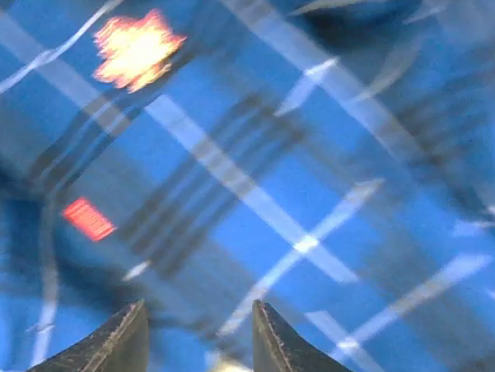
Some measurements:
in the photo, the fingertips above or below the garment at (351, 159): below
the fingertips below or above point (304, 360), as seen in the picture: above
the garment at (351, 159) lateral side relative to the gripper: right
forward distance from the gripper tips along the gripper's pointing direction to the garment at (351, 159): 12 cm
